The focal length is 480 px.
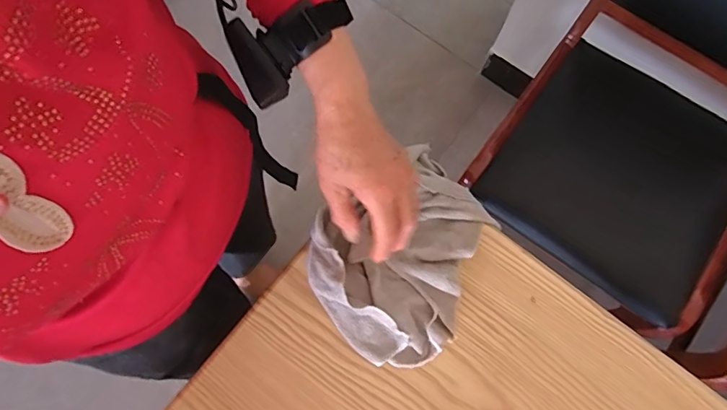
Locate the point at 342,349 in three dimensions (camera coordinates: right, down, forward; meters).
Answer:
(-0.021, 0.146, 0.482)

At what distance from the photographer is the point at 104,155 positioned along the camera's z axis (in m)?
0.24

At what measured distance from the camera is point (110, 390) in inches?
45.03

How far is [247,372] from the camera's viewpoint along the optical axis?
18.72 inches

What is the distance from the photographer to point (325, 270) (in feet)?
1.54

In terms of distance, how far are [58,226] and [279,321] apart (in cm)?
27.7

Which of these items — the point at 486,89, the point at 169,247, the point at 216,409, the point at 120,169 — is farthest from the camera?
the point at 486,89

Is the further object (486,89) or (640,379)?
(486,89)

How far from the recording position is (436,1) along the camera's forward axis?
1438 mm

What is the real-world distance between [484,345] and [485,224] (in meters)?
0.13

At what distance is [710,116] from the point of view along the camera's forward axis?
895mm

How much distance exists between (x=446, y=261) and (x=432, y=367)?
10.8 cm

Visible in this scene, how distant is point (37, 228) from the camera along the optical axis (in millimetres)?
234

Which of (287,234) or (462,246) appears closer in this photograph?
(462,246)

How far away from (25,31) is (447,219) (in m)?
0.40

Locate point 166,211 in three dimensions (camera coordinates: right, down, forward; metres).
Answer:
(-0.136, 0.005, 0.329)

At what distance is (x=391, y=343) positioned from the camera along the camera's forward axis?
18.79 inches

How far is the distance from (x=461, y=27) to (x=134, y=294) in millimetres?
1270

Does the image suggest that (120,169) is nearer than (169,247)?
Yes

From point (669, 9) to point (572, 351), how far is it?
0.63m

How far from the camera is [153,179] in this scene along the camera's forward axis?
0.28 metres

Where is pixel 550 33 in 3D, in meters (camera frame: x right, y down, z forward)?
(0.444, -0.406, 1.128)

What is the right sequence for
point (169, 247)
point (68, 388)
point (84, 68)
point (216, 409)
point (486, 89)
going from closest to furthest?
point (84, 68) < point (169, 247) < point (216, 409) < point (68, 388) < point (486, 89)
